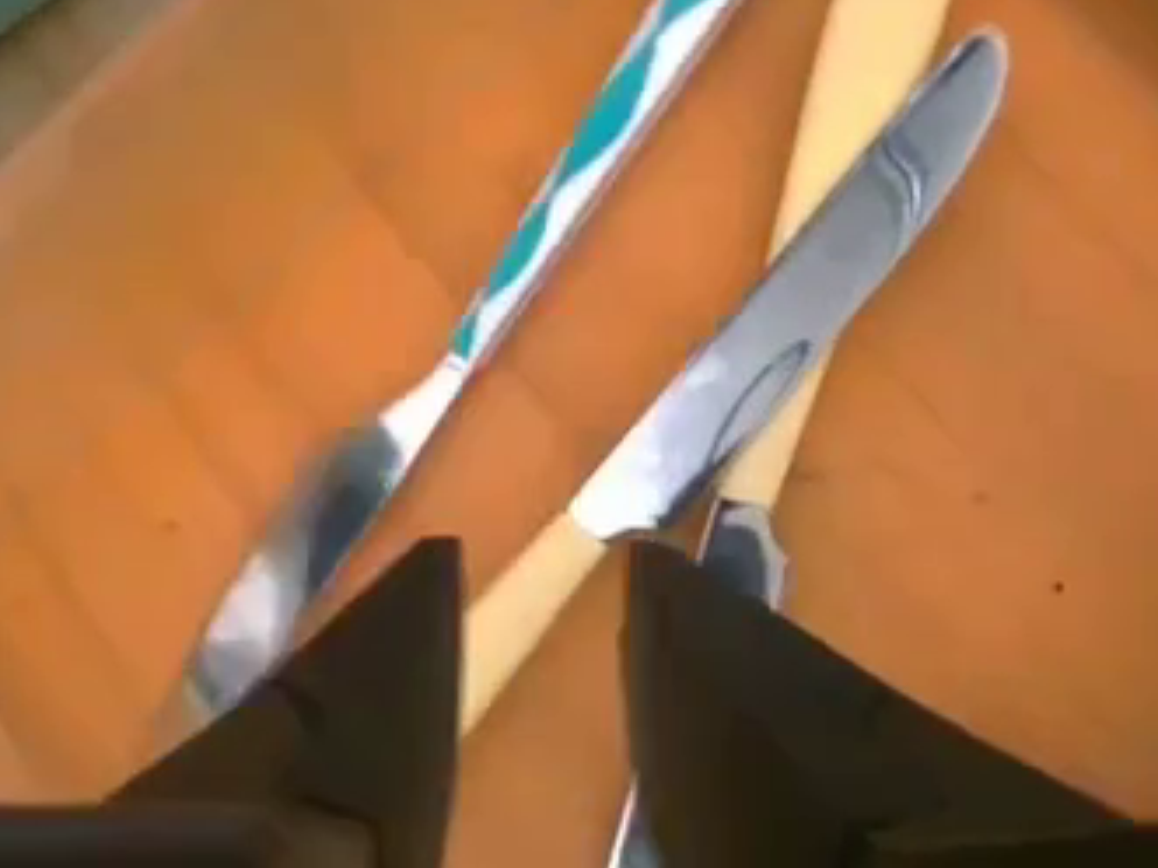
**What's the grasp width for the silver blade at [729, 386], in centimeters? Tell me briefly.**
From the image, the width of the silver blade at [729, 386] is estimated at 1.5 centimeters.

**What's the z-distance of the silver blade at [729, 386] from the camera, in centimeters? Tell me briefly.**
The z-distance from the camera to the silver blade at [729, 386] is 18.8 centimeters.

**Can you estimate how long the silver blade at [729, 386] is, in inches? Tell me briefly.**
Tip to tip, the silver blade at [729, 386] measures about 4.1 inches.

